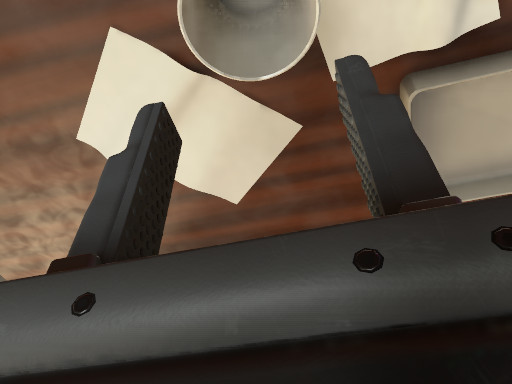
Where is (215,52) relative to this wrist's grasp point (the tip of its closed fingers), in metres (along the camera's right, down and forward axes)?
(-0.023, -0.049, 0.085)

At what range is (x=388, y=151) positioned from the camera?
3.82 inches

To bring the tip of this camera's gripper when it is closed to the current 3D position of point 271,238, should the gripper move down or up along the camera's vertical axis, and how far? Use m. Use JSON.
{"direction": "down", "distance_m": 0.042}

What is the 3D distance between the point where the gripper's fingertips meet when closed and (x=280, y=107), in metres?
0.203

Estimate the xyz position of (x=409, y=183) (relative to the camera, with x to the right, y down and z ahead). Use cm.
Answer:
(3.4, -0.2, 8.8)

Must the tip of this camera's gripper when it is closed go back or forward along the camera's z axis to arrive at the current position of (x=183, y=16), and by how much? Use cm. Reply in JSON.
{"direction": "forward", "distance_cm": 5.7}

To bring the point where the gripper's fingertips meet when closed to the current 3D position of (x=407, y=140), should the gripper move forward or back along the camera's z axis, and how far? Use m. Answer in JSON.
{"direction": "back", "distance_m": 0.052}

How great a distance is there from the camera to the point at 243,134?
0.366 metres

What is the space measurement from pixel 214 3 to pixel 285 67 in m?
0.084

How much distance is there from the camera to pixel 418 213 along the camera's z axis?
67 millimetres

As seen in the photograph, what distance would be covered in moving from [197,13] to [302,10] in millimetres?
63

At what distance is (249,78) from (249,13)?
8.1 centimetres

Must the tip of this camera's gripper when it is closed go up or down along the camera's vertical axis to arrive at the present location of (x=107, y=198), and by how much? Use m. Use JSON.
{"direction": "down", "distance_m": 0.036}

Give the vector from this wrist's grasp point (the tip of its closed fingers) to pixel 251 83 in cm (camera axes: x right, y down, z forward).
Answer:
(-0.2, -5.7, 18.2)

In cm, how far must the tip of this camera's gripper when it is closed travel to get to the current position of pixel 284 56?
9.6

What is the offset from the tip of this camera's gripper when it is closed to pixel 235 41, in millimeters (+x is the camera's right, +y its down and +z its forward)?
(-12, -63, 105)

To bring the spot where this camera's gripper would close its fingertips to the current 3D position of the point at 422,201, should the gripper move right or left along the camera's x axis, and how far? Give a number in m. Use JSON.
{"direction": "right", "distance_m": 0.036}

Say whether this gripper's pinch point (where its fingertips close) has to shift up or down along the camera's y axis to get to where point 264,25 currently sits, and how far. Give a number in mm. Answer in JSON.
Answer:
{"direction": "up", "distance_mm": 80}

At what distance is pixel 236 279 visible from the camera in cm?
6.7

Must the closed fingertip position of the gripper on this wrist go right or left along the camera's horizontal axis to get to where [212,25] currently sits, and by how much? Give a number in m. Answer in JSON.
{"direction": "left", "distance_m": 0.026}
